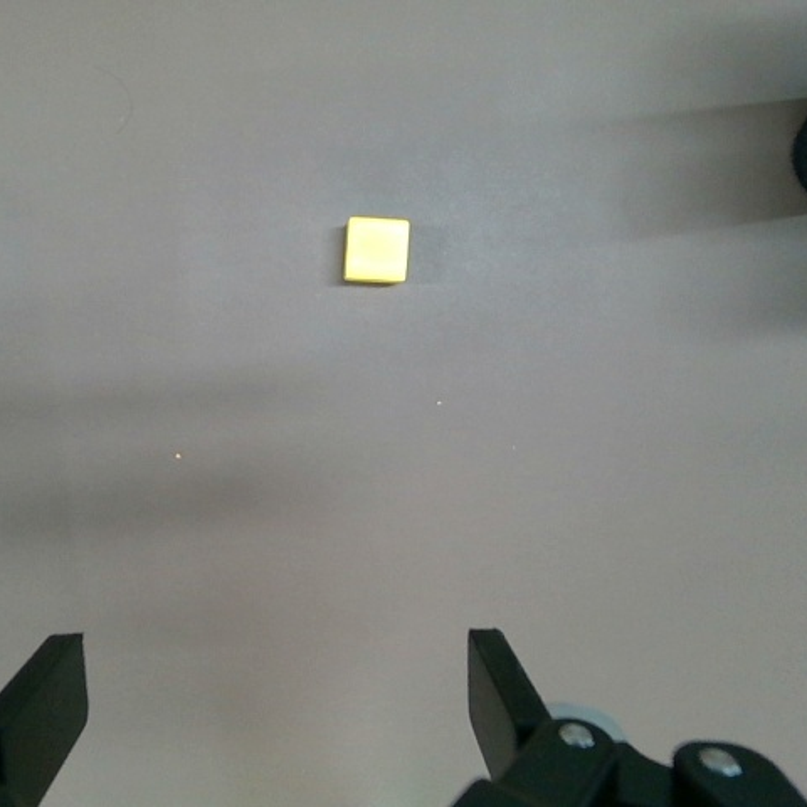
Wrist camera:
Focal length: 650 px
Prompt: Along the approach direction, how far is the block @ (379, 251) past the fingertips?
1. 7.6 inches 2. 15.0 inches 3. 10.7 inches
Response: 2. 15.0 inches

Prompt: hmm, the block @ (379, 251)... left of my hand or right?
1. right 2. left
Response: 1. right

Prompt: How far above or below the gripper's pointing line is the block @ (379, 251) in the wrist camera image?
1. down 5.6 inches 2. up 5.6 inches
Response: 2. up 5.6 inches

